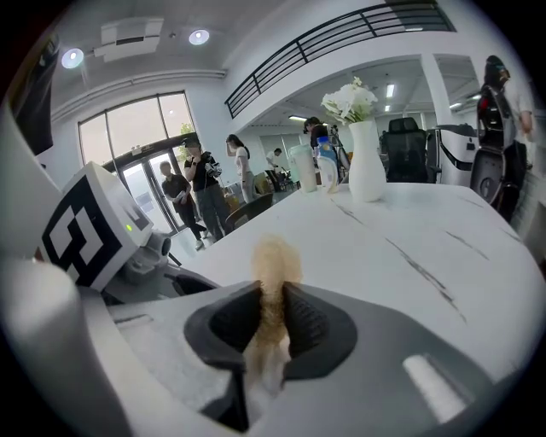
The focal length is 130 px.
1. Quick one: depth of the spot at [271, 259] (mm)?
103 millimeters
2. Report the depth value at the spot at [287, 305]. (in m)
0.090 meters
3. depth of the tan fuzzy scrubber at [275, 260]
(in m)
0.103 meters
